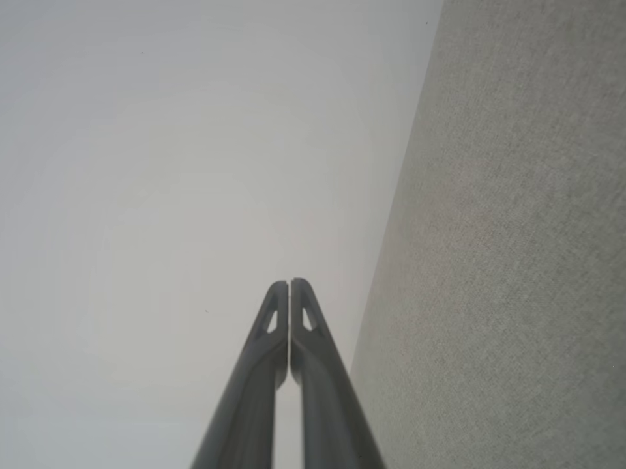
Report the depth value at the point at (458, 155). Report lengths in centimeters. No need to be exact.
26 cm.
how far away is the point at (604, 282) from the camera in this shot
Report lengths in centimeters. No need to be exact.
14 cm.
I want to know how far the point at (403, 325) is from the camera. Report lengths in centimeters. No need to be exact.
36 cm.
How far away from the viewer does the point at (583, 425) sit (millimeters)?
150 mm.
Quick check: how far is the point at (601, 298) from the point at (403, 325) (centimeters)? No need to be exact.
23 cm.
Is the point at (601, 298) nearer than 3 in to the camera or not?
Nope.
